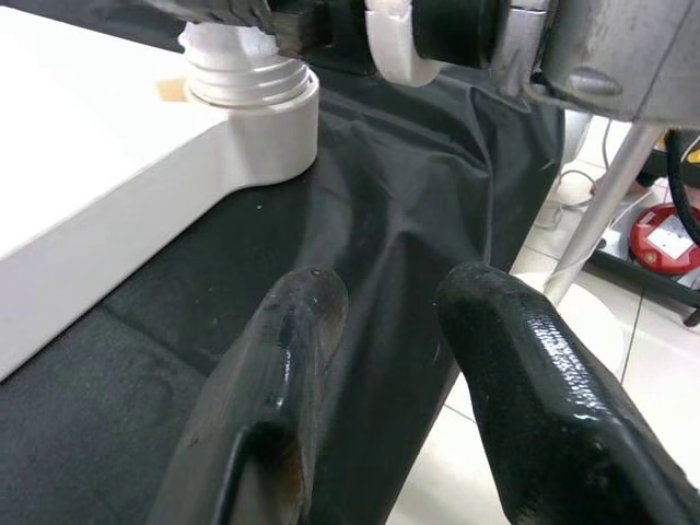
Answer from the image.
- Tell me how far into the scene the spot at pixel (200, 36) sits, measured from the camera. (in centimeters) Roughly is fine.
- 17 cm
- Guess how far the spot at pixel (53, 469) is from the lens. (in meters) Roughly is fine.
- 0.12 m
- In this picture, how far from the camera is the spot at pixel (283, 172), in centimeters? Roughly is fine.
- 22 cm
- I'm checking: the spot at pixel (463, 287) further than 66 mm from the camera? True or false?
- True
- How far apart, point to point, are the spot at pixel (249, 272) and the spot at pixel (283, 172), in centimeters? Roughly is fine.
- 6 cm
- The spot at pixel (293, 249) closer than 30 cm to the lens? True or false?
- True
